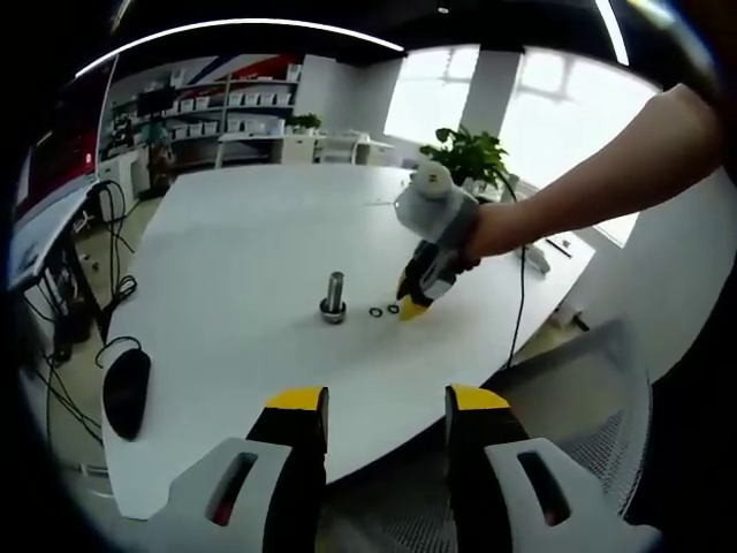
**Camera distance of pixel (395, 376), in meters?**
0.269 meters

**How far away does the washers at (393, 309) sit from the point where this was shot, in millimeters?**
362 millimeters

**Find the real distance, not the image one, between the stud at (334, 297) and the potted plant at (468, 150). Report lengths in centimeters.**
96.5 centimeters

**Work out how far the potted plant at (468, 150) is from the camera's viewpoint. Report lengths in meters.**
0.922 meters

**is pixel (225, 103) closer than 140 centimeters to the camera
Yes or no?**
no

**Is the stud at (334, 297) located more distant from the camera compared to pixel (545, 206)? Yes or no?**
yes

